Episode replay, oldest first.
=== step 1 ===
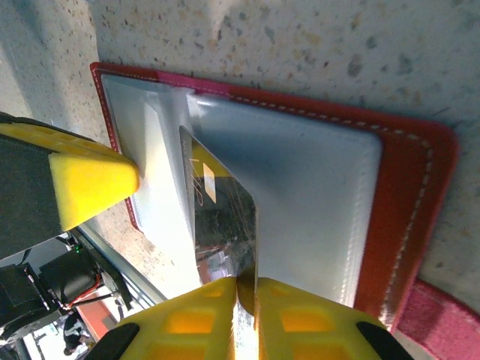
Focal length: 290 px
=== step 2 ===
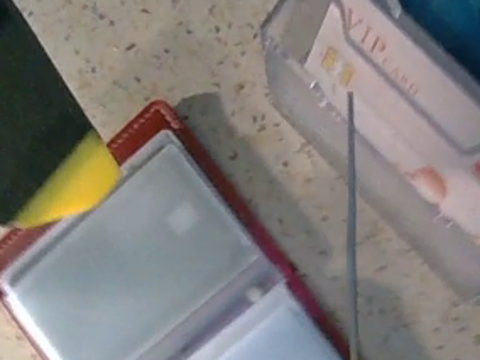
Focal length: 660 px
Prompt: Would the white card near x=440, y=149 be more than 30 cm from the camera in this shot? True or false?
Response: False

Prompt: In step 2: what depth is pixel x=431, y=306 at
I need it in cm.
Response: 21.9 cm from the camera.

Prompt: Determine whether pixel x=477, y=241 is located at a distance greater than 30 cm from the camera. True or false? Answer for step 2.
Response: False

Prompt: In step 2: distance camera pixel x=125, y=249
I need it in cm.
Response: Its depth is about 25.4 cm.

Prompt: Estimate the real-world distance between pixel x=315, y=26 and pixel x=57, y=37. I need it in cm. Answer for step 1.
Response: Roughly 17.3 cm in a straight line.

